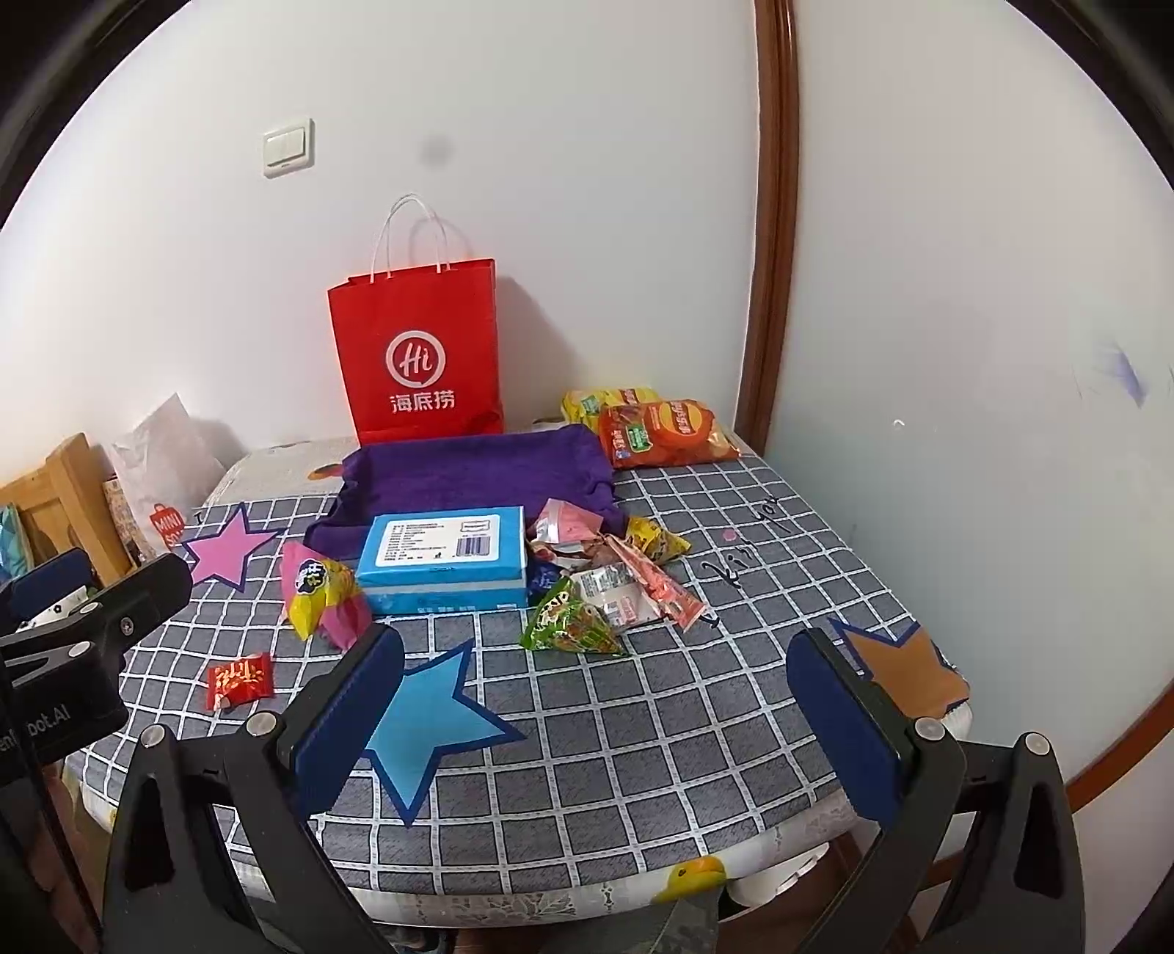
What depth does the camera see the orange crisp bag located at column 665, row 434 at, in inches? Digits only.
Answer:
24.4
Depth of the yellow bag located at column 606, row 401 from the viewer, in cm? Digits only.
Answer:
68.6
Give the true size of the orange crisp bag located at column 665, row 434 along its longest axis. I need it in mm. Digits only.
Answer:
172
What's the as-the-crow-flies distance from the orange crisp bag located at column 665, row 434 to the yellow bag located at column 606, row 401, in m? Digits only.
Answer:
0.121
